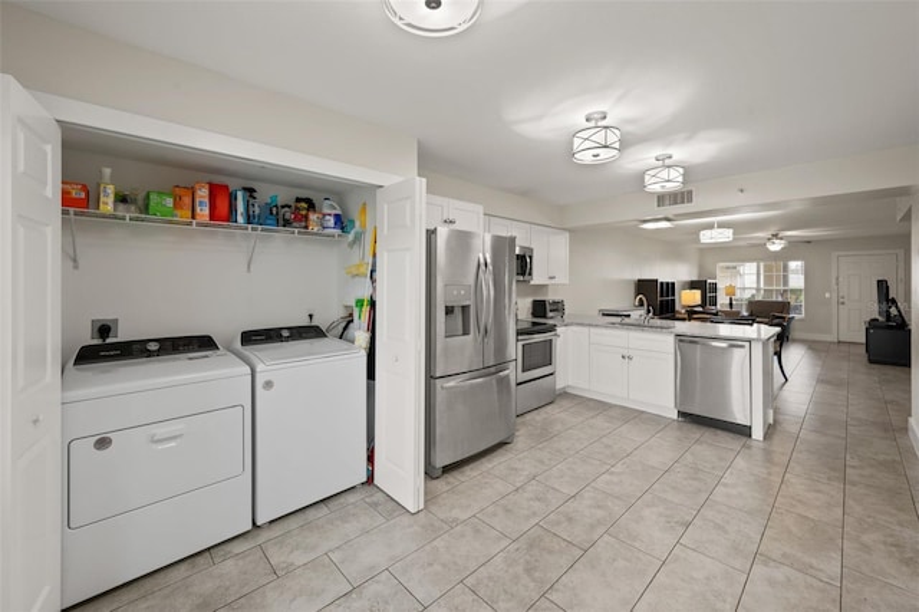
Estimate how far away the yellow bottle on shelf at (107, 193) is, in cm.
202.5
